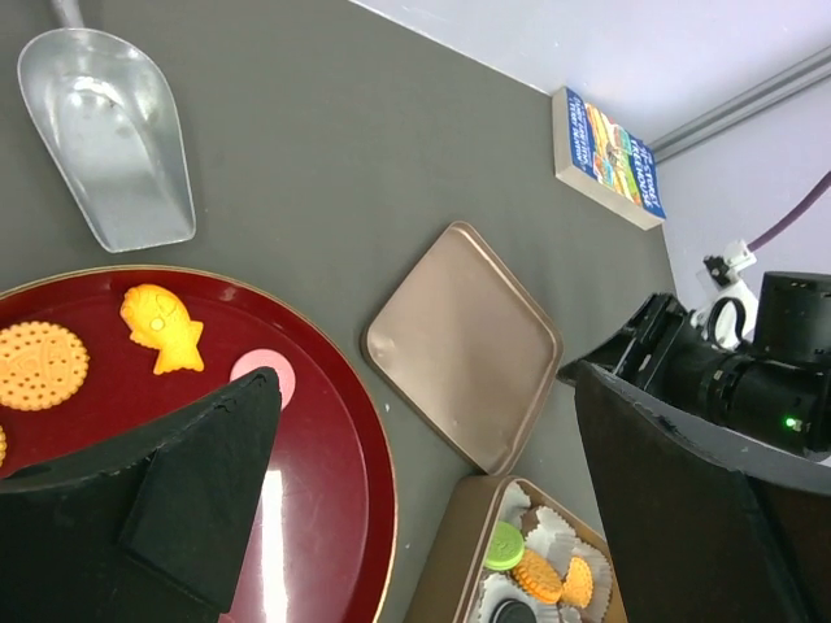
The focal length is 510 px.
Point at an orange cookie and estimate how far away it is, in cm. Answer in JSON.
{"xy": [44, 357], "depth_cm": 27.5}
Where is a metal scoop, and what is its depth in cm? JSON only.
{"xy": [96, 96], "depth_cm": 32.7}
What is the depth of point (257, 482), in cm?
12.7
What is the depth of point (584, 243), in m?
0.637
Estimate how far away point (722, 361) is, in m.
0.374
